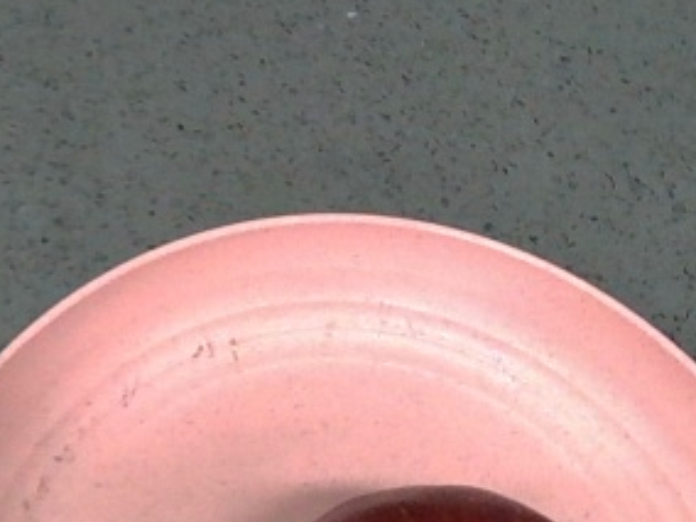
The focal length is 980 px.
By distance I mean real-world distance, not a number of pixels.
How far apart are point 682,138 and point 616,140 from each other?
2.4 cm

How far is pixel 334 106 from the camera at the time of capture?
326mm

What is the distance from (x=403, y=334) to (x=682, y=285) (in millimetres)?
98

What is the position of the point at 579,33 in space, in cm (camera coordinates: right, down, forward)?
(8.3, -8.2, 36.5)

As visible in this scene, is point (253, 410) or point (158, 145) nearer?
point (253, 410)

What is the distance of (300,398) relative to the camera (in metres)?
0.261

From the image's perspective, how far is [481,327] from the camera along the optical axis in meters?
0.272

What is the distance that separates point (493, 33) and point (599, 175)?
0.219ft

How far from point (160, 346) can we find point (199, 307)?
15 mm

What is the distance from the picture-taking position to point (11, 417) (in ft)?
0.748

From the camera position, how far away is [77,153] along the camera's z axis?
29.8 cm

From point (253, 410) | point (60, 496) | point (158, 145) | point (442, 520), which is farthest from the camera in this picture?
point (158, 145)

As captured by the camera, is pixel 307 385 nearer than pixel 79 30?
Yes

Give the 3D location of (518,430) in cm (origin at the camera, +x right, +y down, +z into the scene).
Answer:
(4.5, 4.6, 26.9)

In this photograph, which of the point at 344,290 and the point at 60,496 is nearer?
the point at 60,496

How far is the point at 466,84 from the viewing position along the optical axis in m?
0.341

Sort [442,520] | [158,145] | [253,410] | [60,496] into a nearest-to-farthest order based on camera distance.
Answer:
[442,520] → [60,496] → [253,410] → [158,145]

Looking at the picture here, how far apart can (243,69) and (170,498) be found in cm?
15.1

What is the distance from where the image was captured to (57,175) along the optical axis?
0.292 metres

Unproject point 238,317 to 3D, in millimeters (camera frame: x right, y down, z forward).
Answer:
(-30, 15, 261)

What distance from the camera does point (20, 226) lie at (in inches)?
11.03

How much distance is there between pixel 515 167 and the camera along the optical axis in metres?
0.326

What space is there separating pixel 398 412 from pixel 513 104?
12.8 cm
